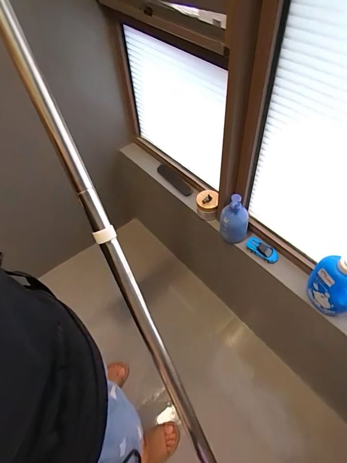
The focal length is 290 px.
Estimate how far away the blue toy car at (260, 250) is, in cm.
95.8
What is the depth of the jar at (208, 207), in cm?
105.2
